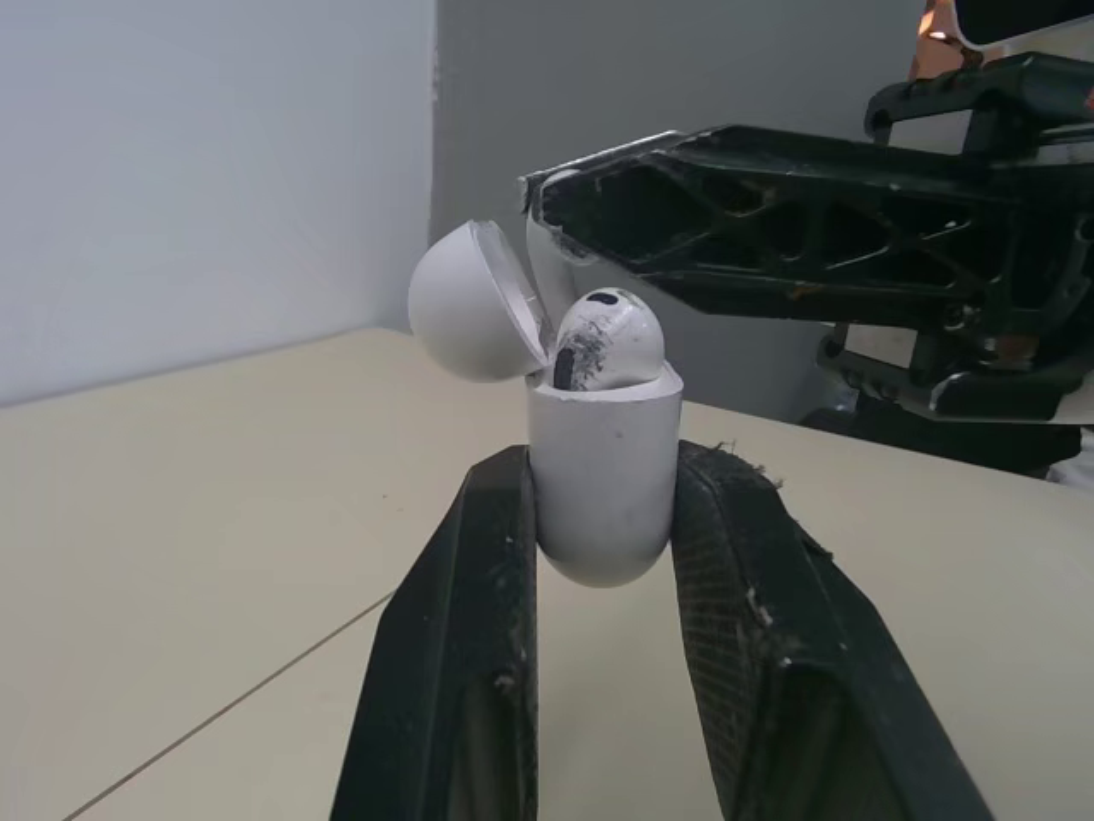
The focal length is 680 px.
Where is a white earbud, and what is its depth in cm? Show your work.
Location: (609, 346)
Opposite edges: (558, 339), (662, 339)
Apparent span = 662 - 558 = 104 px
Actual span ≈ 1.3 cm
Depth = focal length * actual span / apparent span = 680 * 1.3 / 104 = 8.5 cm
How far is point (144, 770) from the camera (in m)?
0.22
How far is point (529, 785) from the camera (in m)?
0.06
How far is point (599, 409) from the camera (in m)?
0.08
